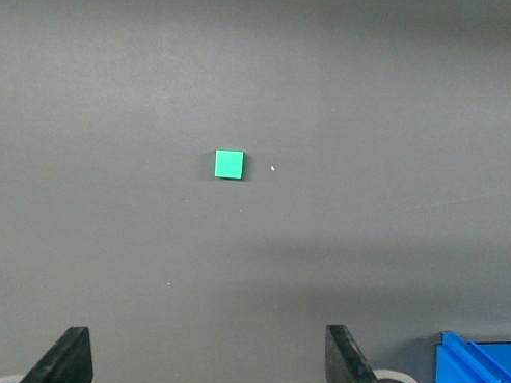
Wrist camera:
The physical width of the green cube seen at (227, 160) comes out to 37 mm.
